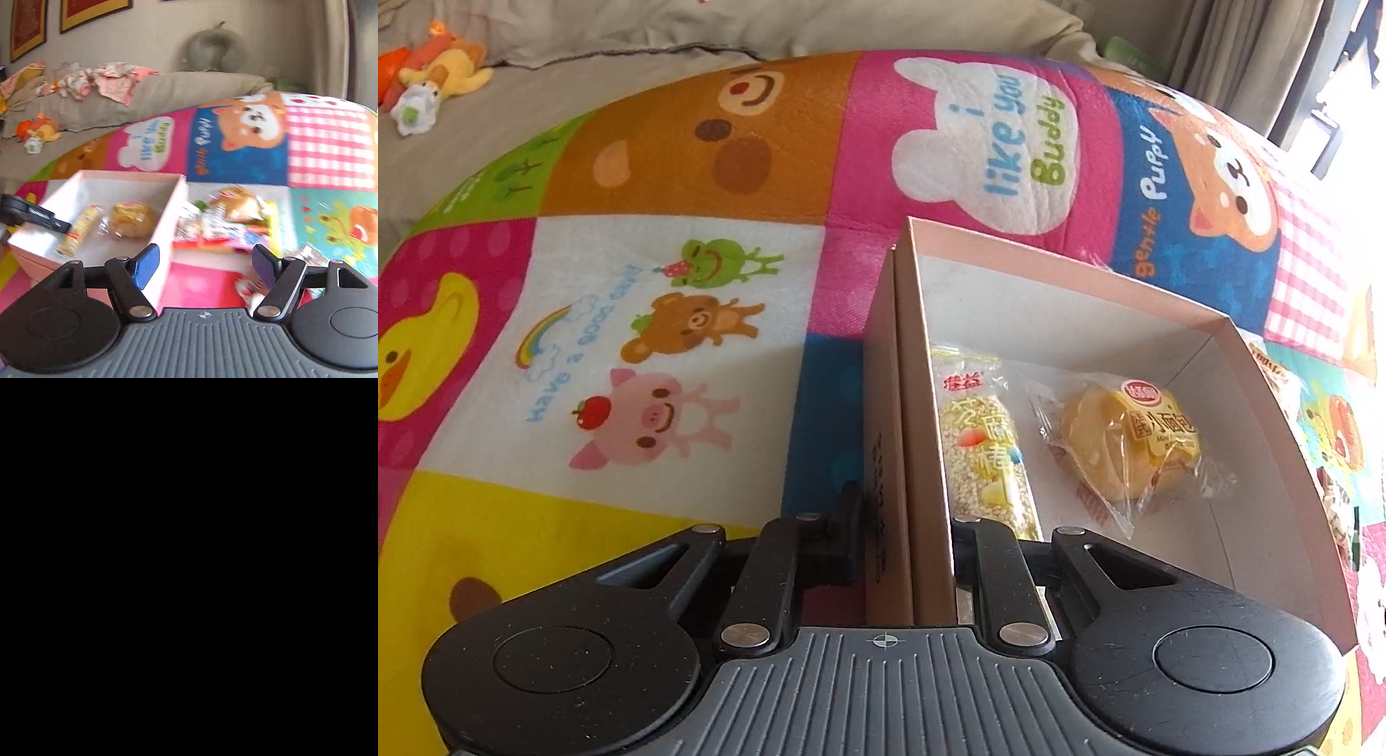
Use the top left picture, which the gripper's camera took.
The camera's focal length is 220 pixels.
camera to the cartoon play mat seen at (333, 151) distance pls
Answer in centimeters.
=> 35.6 centimeters
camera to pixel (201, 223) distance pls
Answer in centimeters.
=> 27.3 centimeters
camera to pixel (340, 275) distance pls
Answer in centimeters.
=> 6.9 centimeters
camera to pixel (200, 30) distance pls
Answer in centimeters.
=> 99.9 centimeters
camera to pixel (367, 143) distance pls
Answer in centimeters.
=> 33.6 centimeters
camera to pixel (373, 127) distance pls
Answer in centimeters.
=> 33.4 centimeters
